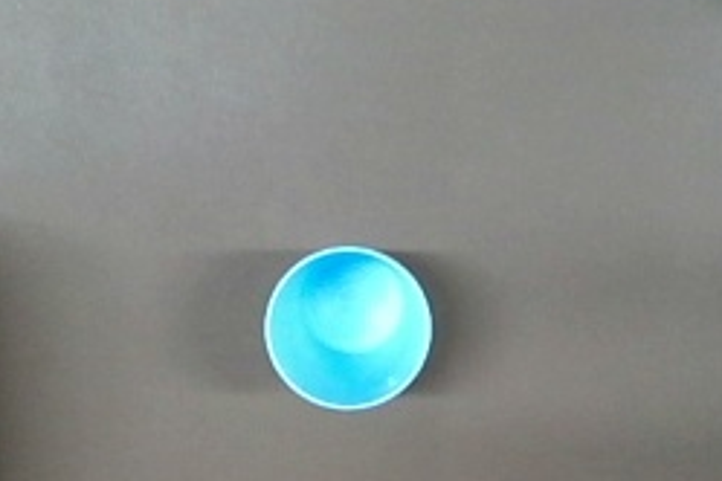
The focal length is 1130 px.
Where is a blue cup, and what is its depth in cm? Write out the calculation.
Pixel: (349, 314)
Endpoints: (265, 328), (430, 328)
Apparent span = 430 - 265 = 165 px
Real span ≈ 8.3 cm
Distance = focal length · real span / apparent span = 1130 · 8.3 / 165 = 56.8 cm
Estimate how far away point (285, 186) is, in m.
0.595
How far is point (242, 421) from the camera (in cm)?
62.5
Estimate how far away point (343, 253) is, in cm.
57.7
